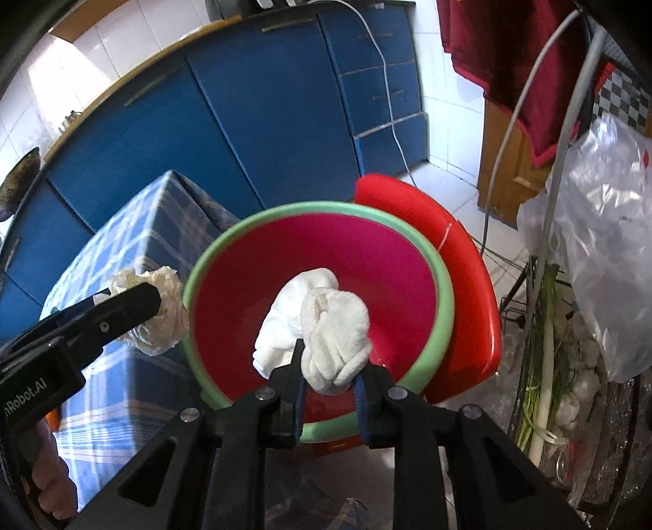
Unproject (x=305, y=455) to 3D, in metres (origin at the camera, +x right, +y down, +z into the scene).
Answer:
(-0.032, 0.252, 0.302)

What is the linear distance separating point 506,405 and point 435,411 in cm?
36.8

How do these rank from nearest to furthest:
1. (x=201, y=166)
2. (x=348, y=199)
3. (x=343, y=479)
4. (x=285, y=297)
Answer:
(x=285, y=297) < (x=343, y=479) < (x=201, y=166) < (x=348, y=199)

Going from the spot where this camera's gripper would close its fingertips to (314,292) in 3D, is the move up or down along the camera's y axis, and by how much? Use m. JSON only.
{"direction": "up", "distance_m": 0.032}

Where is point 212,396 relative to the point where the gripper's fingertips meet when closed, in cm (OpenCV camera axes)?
(-9.0, 5.2, 3.5)

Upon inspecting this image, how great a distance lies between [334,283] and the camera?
0.137m

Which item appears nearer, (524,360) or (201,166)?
(524,360)

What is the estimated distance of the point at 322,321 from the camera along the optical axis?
10.2 cm

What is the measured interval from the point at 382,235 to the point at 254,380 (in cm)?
20.6

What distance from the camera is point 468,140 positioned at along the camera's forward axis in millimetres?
750

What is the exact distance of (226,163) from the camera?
1.951 feet

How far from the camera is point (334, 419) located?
5.47 inches

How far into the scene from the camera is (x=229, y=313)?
27.1cm

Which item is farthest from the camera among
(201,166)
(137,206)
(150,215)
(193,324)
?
(201,166)

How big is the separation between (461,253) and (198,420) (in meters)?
0.217

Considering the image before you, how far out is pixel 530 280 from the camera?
0.303 metres

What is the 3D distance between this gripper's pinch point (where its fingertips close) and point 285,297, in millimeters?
38

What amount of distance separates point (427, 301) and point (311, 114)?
674 mm

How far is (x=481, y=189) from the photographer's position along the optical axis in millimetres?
759

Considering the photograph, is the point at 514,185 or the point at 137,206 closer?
the point at 137,206

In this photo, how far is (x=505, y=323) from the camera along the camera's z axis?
0.494 metres

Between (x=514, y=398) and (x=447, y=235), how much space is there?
1.004 feet

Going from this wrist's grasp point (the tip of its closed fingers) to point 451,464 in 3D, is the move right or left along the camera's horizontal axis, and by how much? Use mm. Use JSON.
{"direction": "right", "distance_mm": 38}

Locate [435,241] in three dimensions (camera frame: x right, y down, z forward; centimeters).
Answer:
(10.5, -4.0, 22.4)

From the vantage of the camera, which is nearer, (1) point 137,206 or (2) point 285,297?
(2) point 285,297

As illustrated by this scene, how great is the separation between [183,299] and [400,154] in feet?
3.226

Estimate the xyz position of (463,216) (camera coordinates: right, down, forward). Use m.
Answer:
(0.507, -0.245, 0.806)
